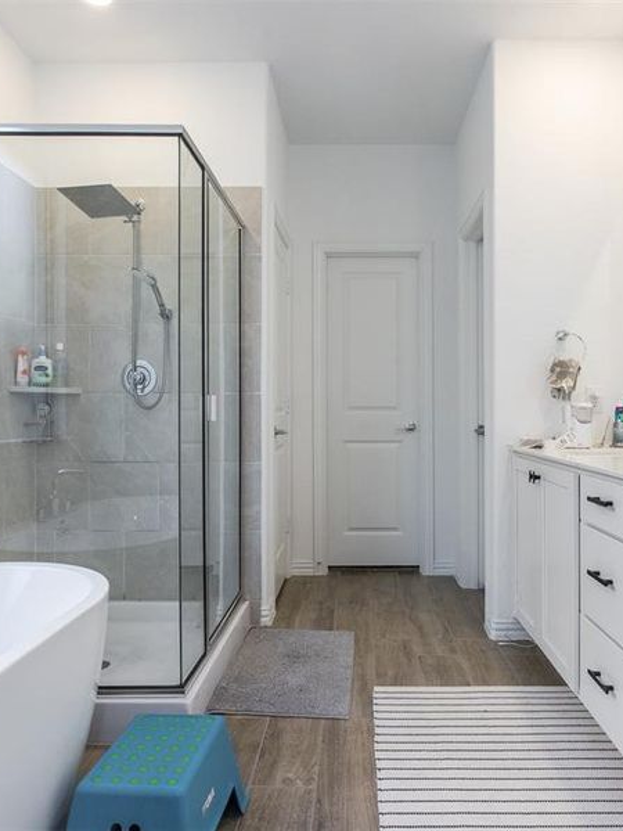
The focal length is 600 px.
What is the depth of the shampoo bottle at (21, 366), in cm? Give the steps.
Edge pixels: (22, 347), (22, 386)
True span ~ 14.9 cm
Span in the image = 386 - 347 = 39 px
Depth = focal length * true span / span in the image = 600 * 14.9 / 39 = 229.2 cm
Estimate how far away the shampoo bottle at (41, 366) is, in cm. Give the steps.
Edge pixels: (42, 345), (41, 387)
True span ~ 16.1 cm
Span in the image = sqrt((42 - 41)**2 + (387 - 345)**2) = 42 px
Depth = focal length * true span / span in the image = 600 * 16.1 / 42 = 230.0 cm
